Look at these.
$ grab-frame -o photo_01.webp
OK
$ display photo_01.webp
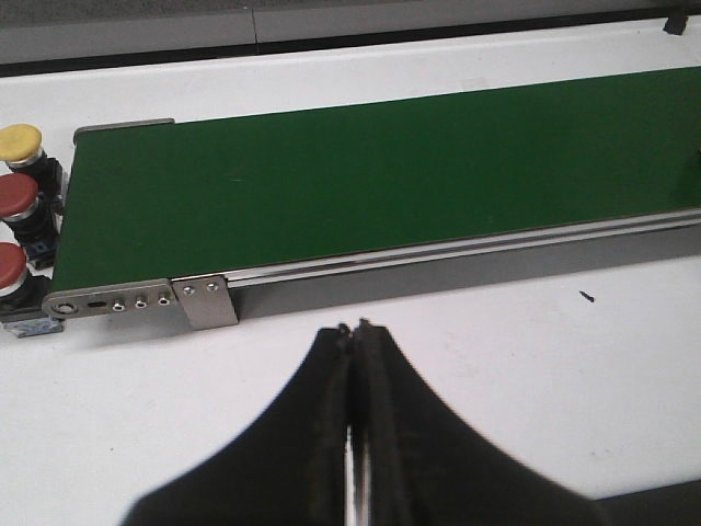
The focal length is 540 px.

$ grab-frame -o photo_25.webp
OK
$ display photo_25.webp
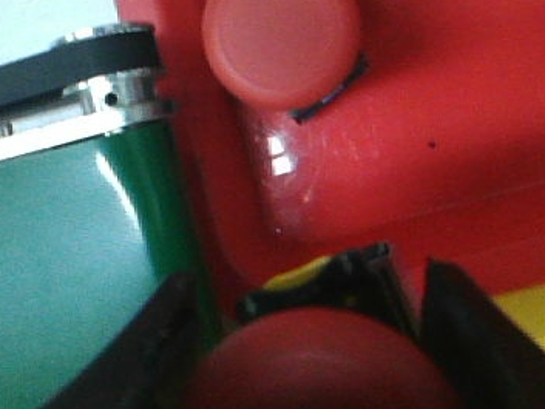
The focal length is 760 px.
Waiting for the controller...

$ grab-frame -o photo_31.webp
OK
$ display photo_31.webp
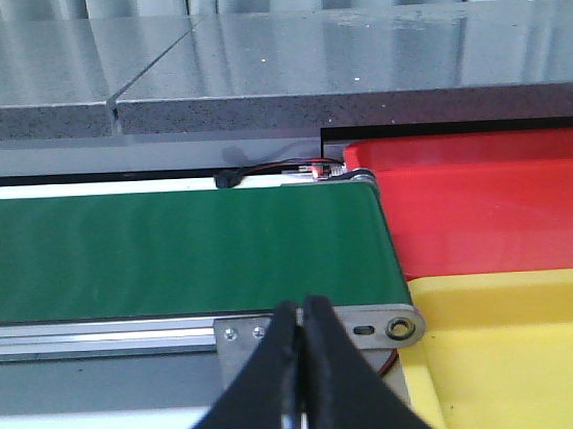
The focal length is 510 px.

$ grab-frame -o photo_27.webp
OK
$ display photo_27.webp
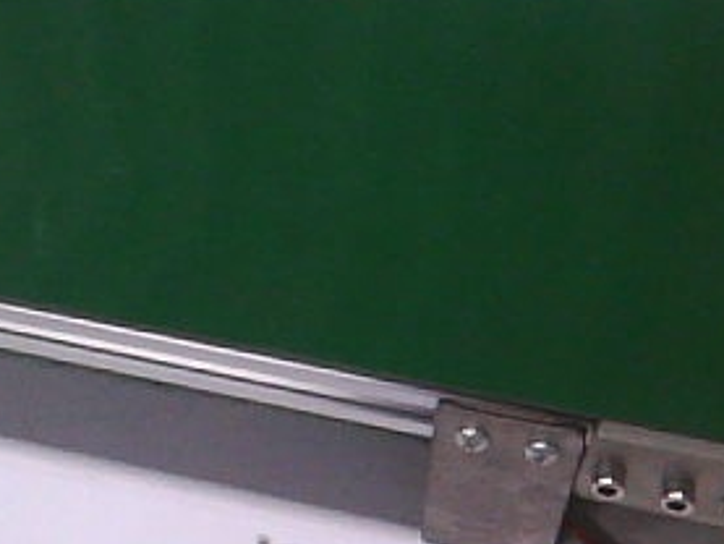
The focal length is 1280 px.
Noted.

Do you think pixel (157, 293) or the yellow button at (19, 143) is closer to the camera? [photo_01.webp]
Pixel (157, 293) is nearer.
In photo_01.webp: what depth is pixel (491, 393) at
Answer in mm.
It's roughly 380 mm from the lens.
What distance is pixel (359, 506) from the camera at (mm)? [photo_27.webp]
I'd say 351 mm.
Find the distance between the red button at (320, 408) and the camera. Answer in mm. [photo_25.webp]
Depth: 91 mm.
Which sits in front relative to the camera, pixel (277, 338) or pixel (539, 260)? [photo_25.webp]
That's pixel (277, 338).
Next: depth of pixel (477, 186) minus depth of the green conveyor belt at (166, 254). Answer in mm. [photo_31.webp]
The gap is 202 mm.
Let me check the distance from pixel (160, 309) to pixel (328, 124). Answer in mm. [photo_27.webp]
approx 72 mm
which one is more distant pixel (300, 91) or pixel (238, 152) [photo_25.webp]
pixel (238, 152)
